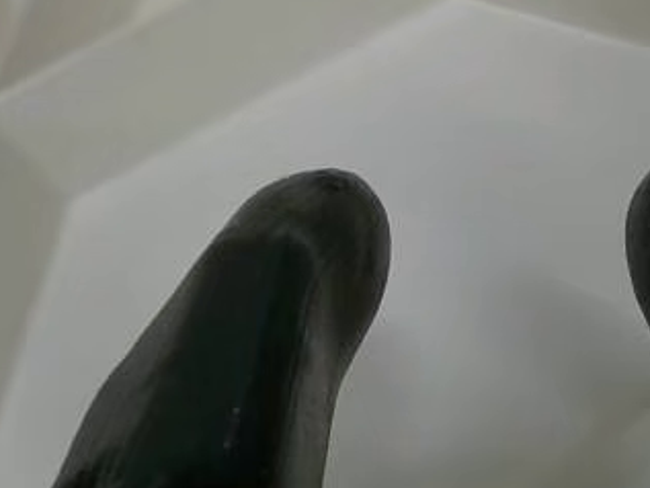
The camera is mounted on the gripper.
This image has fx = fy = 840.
Q: What's the range from the camera to the surface at (11, 165)? (in inches)
A: 6.2 inches from the camera.
Q: What distance is there between the surface at (126, 409) and the surface at (31, 339)? (in inches)
A: Approximately 3.9 inches.
Q: What's the distance to the surface at (126, 409) from the camera position? (in inches)
A: It's about 2.6 inches away.
Q: How far away does the surface at (163, 142) sit from the point where this was shot? (in inches)
A: 6.6 inches from the camera.
Q: how far away is the surface at (122, 374) from the surface at (11, 165)
(in inches)
A: Approximately 3.9 inches.
Q: What depth would a depth sensor at the camera report for the surface at (122, 374)? (in inches)
A: About 2.8 inches from the camera.
